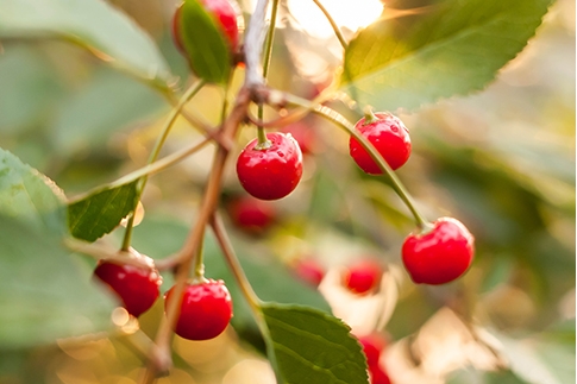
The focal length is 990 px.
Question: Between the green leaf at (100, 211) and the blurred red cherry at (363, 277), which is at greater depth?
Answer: The blurred red cherry is further.

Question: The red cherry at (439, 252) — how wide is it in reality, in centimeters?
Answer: About 1.9 centimeters.

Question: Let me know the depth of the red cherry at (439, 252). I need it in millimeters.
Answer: 251 millimeters, roughly.

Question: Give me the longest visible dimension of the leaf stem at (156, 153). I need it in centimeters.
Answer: Looks like 4.6 centimeters.

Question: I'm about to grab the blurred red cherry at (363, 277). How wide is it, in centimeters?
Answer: Around 1.8 centimeters, I'd say.

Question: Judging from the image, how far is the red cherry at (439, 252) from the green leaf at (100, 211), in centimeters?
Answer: Around 8.7 centimeters.

